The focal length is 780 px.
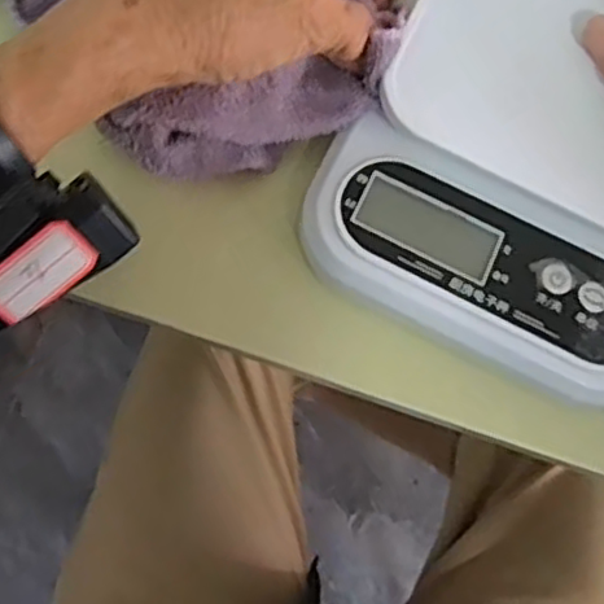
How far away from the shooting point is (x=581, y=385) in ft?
0.975

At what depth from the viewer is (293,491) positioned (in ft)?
1.883

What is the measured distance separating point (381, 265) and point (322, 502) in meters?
0.771

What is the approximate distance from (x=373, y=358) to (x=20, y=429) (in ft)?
2.678

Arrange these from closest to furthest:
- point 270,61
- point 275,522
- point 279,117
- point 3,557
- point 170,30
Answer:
point 170,30 → point 270,61 → point 279,117 → point 275,522 → point 3,557

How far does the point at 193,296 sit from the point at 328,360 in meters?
0.058

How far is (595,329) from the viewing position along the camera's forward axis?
0.298 meters

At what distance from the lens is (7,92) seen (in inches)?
8.28

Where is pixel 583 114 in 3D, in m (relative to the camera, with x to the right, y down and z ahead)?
(0.110, -0.074, 0.308)

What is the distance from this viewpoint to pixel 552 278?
0.299 m

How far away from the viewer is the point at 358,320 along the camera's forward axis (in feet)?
1.017

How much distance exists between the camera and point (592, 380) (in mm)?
296

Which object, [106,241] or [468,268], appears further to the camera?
[468,268]

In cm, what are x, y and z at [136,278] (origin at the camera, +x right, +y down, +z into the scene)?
(-6.6, -1.0, 30.3)

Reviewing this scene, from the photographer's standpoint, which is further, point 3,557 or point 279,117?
point 3,557

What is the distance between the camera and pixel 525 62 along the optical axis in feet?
1.014

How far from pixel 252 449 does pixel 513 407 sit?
28.6 centimetres

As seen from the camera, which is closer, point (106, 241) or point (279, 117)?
point (106, 241)

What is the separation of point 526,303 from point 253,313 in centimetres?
10.1

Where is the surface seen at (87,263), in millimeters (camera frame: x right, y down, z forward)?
(-74, -13, 261)

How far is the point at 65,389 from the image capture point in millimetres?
1012

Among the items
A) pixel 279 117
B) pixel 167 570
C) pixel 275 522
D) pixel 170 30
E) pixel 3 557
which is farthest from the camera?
pixel 3 557
